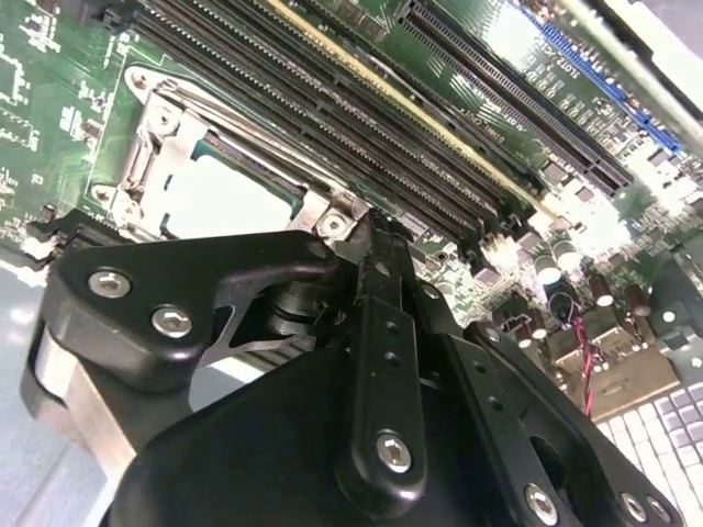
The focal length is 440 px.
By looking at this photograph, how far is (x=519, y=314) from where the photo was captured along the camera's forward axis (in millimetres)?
181

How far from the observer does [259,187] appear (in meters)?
0.16

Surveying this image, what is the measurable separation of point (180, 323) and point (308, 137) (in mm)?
94

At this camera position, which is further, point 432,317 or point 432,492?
point 432,317

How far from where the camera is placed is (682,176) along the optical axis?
143mm

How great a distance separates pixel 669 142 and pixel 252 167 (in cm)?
13.1

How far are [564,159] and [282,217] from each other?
0.320 feet

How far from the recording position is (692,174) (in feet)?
0.47

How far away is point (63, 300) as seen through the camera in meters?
0.07

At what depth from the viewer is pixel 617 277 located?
0.562 ft

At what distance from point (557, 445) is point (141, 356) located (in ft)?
0.27

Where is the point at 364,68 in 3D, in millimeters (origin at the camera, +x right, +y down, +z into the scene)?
(4, -58, 131)

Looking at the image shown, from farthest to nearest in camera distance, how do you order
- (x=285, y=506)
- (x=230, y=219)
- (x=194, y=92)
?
1. (x=230, y=219)
2. (x=194, y=92)
3. (x=285, y=506)

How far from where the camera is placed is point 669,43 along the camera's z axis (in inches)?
2.33

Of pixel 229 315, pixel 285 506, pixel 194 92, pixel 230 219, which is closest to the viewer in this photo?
pixel 285 506

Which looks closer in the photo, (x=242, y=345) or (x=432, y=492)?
(x=432, y=492)

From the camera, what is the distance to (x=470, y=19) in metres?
0.12

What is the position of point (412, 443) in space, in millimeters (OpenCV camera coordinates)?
(9, 27, 65)

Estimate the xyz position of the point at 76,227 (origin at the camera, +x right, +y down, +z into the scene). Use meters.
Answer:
(-0.116, -0.014, 0.184)

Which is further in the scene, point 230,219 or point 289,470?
point 230,219

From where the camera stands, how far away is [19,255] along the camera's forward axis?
20.5 centimetres

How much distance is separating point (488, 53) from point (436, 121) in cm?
2.7

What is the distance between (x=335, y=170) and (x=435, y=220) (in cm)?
4.1
